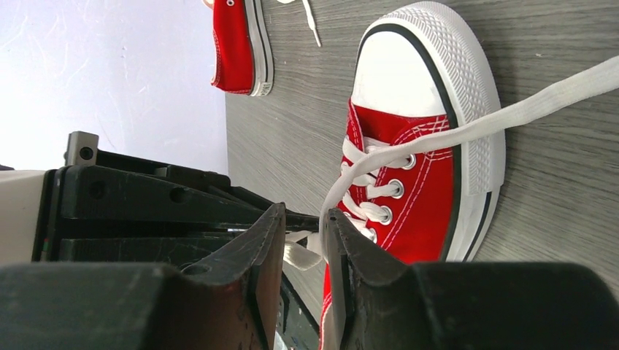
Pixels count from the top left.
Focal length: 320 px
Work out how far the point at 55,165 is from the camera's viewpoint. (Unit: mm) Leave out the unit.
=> 591
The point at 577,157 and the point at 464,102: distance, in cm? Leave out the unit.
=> 5.0
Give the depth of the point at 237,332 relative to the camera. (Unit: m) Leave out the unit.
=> 0.060
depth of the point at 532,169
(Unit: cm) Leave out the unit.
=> 14.2
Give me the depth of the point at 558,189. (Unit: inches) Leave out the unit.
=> 5.3
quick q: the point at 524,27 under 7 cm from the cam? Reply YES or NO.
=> NO
